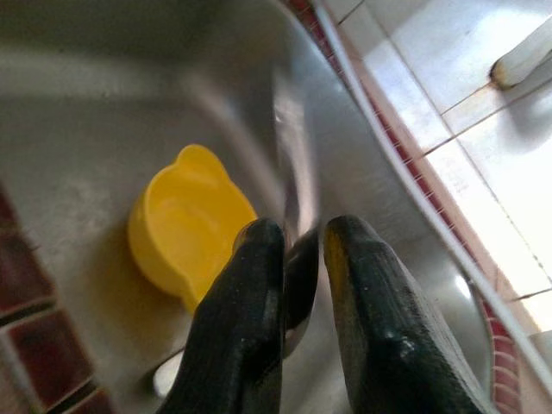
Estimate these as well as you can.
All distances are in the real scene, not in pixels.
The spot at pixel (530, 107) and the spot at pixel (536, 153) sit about 45 millimeters from each other.
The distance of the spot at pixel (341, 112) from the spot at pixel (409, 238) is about 138 millimeters.
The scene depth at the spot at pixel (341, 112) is 338 millimeters.
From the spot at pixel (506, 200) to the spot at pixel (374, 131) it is 168 millimeters.
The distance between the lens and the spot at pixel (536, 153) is 343 millimeters.
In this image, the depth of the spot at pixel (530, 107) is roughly 337 millimeters.
